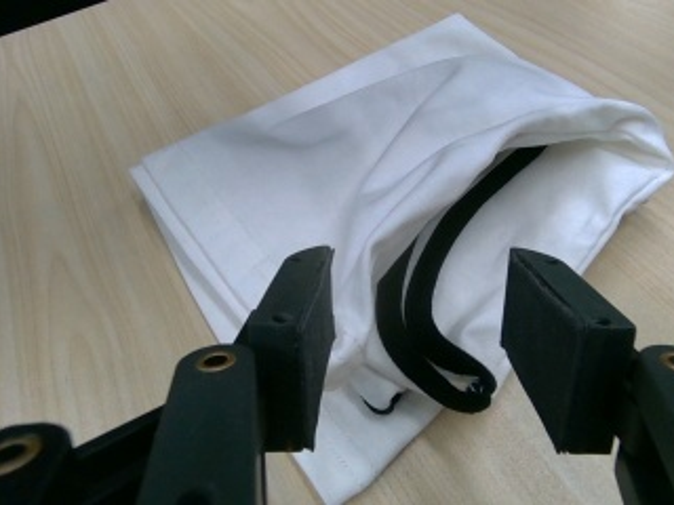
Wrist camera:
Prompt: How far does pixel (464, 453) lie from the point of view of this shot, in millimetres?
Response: 147 millimetres.

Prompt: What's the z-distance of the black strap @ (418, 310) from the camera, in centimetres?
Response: Its depth is about 16.2 centimetres.

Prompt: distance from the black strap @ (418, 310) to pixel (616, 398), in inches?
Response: Roughly 3.7 inches in a straight line.

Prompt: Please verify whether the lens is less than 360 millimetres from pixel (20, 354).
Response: Yes.

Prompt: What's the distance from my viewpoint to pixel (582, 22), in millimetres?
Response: Its depth is about 277 millimetres.

